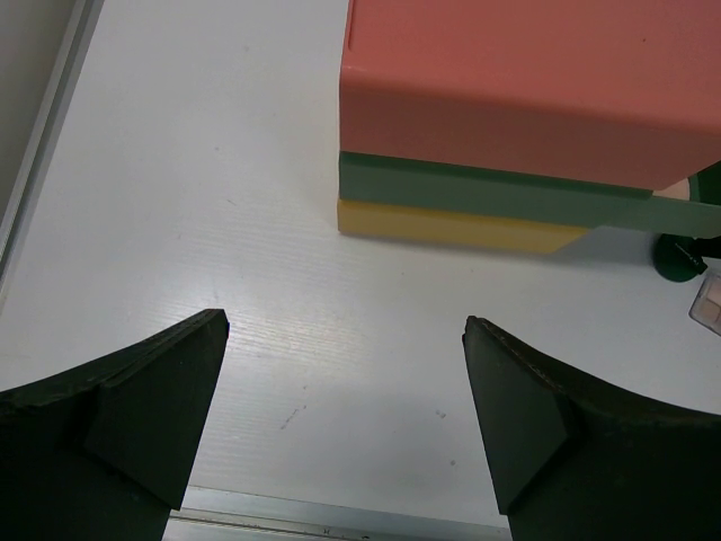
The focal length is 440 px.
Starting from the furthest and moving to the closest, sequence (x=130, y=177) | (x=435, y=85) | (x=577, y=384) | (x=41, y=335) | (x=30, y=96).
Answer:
(x=30, y=96)
(x=130, y=177)
(x=41, y=335)
(x=435, y=85)
(x=577, y=384)

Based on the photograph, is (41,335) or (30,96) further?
(30,96)

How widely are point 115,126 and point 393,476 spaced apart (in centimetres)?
40.8

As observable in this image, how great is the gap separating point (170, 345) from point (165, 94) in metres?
0.40

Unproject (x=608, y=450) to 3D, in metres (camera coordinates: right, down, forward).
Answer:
(0.036, 0.026, 0.064)

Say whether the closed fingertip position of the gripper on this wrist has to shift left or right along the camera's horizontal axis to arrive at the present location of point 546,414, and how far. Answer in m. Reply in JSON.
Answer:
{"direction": "right", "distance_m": 0.042}

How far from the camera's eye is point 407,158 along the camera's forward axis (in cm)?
25.7

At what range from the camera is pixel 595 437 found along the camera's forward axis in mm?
67

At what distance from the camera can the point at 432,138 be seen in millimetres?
231

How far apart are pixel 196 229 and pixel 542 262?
32.1cm

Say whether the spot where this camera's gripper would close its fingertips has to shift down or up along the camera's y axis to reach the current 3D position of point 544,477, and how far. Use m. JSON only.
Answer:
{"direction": "down", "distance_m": 0.023}

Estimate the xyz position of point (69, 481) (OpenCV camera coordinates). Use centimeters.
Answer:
(-4.8, 3.4, 7.2)

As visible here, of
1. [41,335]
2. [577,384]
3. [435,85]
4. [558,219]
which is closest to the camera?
[577,384]

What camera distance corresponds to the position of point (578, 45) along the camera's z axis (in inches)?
8.14

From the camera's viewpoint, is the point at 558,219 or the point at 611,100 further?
the point at 558,219

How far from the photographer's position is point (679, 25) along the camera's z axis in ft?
0.70

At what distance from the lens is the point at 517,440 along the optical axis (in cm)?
9.9

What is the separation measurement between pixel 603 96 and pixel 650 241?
0.28m

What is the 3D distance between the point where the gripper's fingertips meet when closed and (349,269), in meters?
0.25

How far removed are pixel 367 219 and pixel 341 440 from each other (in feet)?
0.60

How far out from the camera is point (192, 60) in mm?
441

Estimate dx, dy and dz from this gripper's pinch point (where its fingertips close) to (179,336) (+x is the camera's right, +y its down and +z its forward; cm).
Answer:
(-4.1, 0.0, -3.4)

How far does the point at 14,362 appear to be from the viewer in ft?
1.20

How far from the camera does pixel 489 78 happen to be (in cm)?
19.8

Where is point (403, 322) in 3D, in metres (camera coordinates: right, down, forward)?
(0.038, 0.043, 0.393)

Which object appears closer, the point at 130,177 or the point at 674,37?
the point at 674,37

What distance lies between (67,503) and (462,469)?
1.141 feet
